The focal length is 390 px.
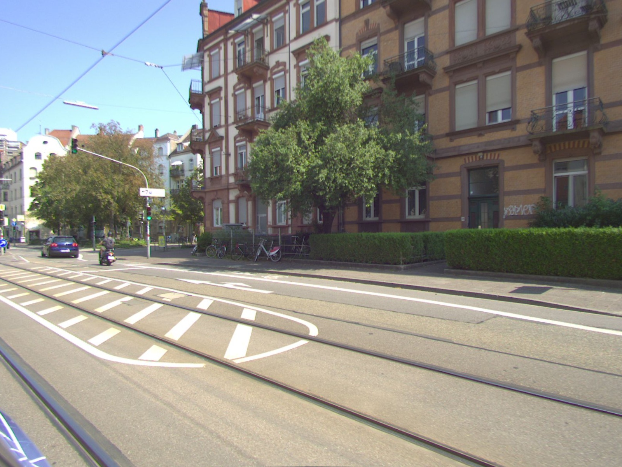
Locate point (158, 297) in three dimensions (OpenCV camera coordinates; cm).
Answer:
(-383, 154, 973)

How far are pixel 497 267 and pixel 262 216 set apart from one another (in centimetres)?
1770

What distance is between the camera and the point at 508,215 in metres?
15.4

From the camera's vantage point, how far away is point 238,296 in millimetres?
9690

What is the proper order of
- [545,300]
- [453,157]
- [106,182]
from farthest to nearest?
[106,182] → [453,157] → [545,300]

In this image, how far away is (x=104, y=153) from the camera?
130ft

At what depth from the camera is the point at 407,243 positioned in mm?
13018

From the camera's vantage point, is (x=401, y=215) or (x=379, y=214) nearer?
(x=401, y=215)

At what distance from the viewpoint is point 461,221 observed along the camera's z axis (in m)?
16.6

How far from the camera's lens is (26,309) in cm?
870

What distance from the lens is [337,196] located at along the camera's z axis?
13.9 meters

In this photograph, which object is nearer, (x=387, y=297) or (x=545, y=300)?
(x=545, y=300)

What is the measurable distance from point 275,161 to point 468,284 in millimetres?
8512

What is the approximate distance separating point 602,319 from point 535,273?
11.4 ft

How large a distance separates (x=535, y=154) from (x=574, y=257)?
6.87 m

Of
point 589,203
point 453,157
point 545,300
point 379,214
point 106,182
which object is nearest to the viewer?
point 545,300

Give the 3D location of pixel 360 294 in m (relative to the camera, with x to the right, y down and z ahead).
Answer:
(1.23, 1.47, 9.56)

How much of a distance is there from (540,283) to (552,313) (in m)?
2.94

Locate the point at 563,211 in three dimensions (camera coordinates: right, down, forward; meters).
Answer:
(9.07, -0.75, 13.83)

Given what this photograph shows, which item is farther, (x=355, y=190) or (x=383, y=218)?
(x=383, y=218)

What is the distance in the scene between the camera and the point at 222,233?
25.4 m

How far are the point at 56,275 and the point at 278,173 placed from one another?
10.3m

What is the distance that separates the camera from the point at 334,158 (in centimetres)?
1364
